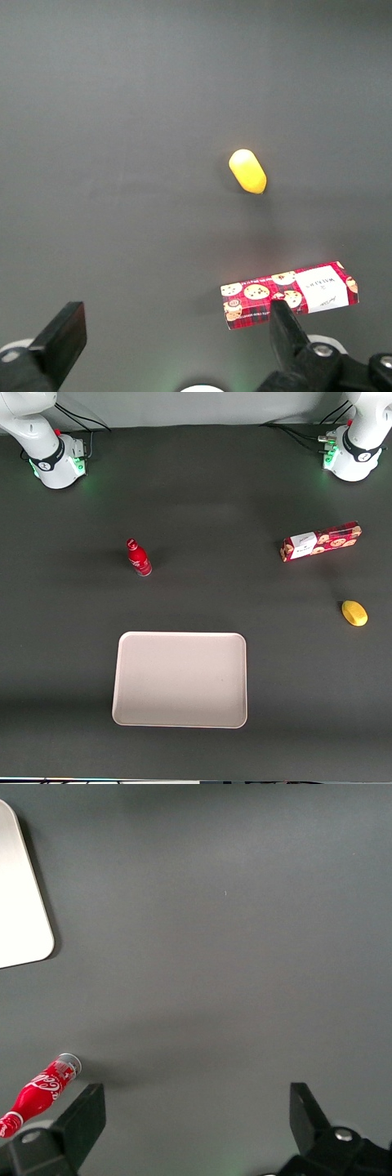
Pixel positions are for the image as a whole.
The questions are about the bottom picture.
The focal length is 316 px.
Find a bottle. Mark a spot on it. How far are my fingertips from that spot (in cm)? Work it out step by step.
Where the fingertips would meet: pixel (193, 1088), depth ≈ 15.5 cm
Bottle: pixel (38, 1093), depth ≈ 49.5 cm
Forward = object depth − fingertip depth = 49.5 − 15.5 = 34.0 cm
Right of the fingertips ≈ -26.8 cm
Down from the fingertips ≈ 12.7 cm
Total distance = √(forward² + right² + down²) = √(34.0² + (-26.8)² + 12.7²) = 45.1 cm
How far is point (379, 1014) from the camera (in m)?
0.58
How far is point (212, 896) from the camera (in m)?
0.54
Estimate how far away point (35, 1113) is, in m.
0.48
